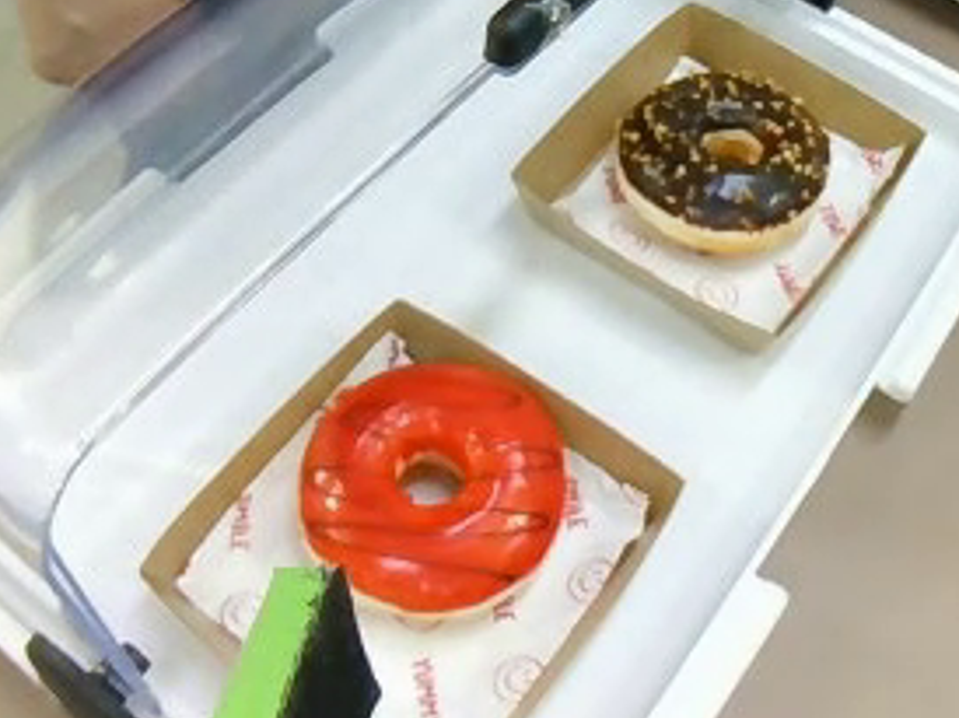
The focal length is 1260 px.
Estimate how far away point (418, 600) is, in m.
0.406
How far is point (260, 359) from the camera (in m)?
0.473
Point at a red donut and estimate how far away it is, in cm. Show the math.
Position in the image: (460, 422)
Endpoints: (302, 488), (565, 488)
Apparent size = 565 - 302 = 263 px
Physical size ≈ 9.1 cm
Distance from the camera = focal length × physical size / apparent size = 1260 × 9.1 / 263 = 43.6 cm
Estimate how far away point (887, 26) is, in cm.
65.2
